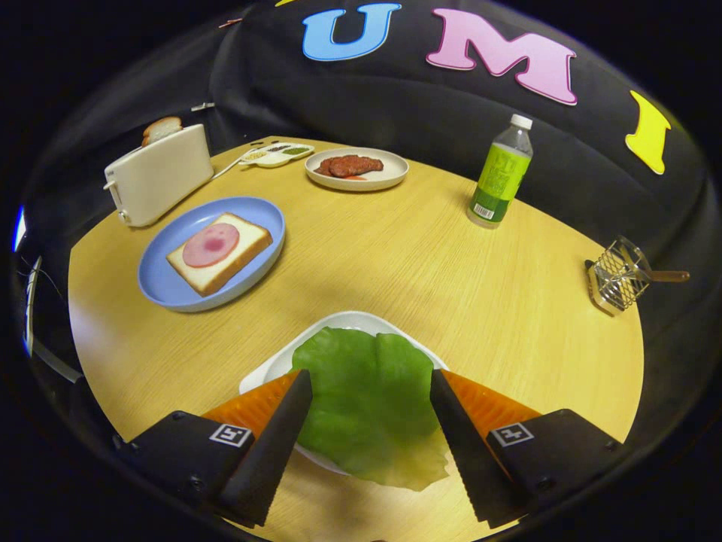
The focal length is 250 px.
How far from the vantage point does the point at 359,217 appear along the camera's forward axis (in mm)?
353

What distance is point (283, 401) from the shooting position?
10.2 cm

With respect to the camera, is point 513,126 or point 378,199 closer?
point 513,126

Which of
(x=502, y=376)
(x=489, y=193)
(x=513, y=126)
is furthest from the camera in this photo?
(x=489, y=193)

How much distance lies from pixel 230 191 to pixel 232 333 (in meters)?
0.340

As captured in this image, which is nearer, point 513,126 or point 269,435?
point 269,435

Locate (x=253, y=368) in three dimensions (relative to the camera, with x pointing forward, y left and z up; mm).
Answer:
(191, 98, -99)

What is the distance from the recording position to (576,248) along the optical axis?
335mm

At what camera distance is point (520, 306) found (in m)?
0.245

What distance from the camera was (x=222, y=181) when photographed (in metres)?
0.443

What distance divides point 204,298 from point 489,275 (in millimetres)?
324

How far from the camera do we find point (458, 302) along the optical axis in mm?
250

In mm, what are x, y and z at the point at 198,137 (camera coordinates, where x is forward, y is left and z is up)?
(339, 330, 310)

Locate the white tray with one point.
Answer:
[340, 322]

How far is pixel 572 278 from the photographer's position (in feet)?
0.916

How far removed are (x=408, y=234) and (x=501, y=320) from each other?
17.6cm

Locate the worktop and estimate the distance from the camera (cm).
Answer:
[415,256], 30.0 cm

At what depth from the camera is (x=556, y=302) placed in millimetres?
249

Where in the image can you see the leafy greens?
(366, 399)

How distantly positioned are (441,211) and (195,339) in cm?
40.1
